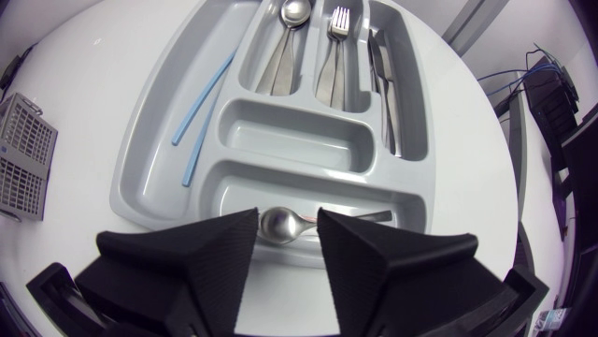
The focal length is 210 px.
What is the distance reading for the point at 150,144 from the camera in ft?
0.58

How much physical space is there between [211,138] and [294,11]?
0.23 m

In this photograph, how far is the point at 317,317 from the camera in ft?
0.50

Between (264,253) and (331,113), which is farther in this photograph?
(331,113)

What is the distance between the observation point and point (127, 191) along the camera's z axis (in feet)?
0.48

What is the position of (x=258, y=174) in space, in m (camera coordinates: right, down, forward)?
(-0.025, 0.013, 0.167)

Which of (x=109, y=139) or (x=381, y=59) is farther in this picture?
(x=381, y=59)

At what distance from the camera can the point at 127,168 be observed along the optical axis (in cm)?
14.6

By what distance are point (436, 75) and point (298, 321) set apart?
39.5 centimetres

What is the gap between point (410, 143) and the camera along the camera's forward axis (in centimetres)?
19.9

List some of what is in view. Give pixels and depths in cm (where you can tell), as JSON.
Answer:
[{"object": "steel spoon", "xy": [279, 225]}, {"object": "organizer", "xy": [299, 140], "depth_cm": 19.3}]

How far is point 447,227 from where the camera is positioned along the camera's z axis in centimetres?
19.2

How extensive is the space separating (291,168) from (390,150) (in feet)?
0.39

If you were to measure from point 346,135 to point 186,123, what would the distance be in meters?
0.16

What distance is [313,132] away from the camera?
0.19 meters

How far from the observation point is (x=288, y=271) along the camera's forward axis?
0.17m

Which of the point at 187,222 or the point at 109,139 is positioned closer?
the point at 187,222

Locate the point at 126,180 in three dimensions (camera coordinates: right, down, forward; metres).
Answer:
(-0.144, 0.020, 0.146)
